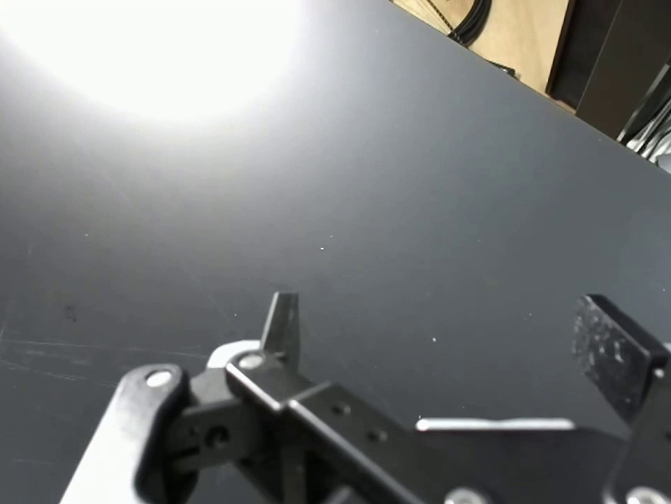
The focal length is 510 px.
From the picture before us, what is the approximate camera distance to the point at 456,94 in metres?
0.44

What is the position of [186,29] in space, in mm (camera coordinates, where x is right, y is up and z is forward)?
(-151, 226, 525)

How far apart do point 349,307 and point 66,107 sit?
1.231 feet

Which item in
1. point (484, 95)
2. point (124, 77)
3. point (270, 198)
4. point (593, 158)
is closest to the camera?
point (593, 158)

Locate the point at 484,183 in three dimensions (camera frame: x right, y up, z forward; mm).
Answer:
(121, 56, 416)

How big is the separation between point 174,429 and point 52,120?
21.69 inches

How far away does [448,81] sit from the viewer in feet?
1.45

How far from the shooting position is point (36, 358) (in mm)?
497

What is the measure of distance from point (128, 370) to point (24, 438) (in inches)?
4.87

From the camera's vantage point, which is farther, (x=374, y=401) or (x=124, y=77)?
(x=124, y=77)

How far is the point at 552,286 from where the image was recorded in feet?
1.27

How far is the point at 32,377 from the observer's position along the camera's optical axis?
0.49 m

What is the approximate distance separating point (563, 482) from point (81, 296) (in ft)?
1.64

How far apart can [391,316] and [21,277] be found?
1.233ft

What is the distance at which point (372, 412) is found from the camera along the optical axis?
0.302 feet

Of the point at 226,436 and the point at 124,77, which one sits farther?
the point at 124,77

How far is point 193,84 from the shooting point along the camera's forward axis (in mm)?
510

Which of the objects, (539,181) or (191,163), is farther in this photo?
(191,163)

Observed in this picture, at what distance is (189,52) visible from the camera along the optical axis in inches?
20.43

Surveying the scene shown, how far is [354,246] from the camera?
0.43m

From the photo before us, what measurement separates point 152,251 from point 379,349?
23.4 cm

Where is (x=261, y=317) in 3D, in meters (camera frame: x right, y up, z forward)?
(-0.064, -0.057, 0.444)

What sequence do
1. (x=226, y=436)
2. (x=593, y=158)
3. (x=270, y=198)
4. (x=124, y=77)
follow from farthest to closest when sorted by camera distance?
(x=124, y=77) → (x=270, y=198) → (x=593, y=158) → (x=226, y=436)
